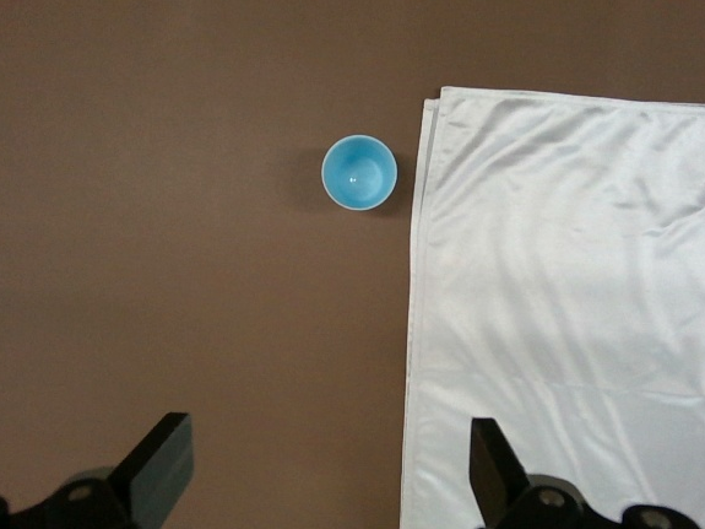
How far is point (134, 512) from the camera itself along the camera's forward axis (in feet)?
0.38

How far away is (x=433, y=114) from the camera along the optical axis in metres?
0.56

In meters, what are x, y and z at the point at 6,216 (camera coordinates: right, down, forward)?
(-0.424, -0.059, 0.586)

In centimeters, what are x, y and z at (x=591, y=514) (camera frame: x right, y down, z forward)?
(5.4, 5.7, 10.6)

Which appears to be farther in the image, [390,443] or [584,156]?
[390,443]

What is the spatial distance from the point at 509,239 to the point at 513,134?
0.407 ft

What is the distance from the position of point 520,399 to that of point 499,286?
0.469 feet

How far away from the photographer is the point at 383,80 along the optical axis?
1.825ft

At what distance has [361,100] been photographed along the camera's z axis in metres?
0.56

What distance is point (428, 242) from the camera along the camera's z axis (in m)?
0.57

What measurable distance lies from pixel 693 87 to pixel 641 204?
5.76 inches

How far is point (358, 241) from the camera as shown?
1.884 ft

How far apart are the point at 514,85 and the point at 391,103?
5.72 inches

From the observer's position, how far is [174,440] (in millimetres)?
138

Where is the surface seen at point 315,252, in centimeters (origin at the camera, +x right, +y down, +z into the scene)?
(-4.4, -1.5, 57.7)

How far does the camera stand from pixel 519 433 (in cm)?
58.5

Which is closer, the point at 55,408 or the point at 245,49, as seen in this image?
the point at 245,49

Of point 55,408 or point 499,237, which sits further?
point 55,408

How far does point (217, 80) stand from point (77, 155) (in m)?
0.19

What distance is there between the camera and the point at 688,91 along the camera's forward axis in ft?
1.77

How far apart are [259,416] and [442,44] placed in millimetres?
501
